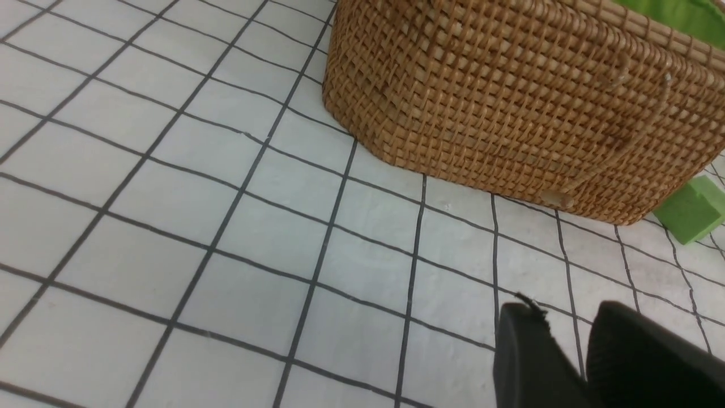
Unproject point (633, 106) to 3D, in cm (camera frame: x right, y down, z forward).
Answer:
(14.5, -5.6, 27.7)

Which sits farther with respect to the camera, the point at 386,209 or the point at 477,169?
the point at 477,169

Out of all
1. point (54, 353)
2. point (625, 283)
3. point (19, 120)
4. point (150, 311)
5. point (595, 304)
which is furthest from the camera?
point (625, 283)

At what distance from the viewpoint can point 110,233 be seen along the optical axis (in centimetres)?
21.3

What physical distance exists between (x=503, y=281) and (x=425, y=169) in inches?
3.19

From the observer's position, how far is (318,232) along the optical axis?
25.3 centimetres

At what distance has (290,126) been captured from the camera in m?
0.300

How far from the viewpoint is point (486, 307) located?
26.0 centimetres

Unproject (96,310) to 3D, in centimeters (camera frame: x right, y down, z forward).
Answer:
(-9.9, 3.7, 18.9)

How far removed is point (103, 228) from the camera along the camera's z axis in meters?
0.213

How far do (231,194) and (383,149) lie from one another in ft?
0.312

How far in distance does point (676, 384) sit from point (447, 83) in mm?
204

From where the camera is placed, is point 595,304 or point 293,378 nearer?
point 293,378

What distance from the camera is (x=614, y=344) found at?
0.349 ft

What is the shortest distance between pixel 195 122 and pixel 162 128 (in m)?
0.018

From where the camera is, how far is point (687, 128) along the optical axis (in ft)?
0.953

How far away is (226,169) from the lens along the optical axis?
260 millimetres

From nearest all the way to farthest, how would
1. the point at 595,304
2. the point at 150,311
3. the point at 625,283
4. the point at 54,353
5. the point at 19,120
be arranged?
the point at 54,353
the point at 150,311
the point at 19,120
the point at 595,304
the point at 625,283

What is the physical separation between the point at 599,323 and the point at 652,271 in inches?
10.10

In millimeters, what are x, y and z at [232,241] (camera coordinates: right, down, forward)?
(-60, 14, 232)

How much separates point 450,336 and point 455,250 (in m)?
0.055

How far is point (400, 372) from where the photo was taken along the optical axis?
0.712 feet

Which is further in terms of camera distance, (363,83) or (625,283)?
(625,283)
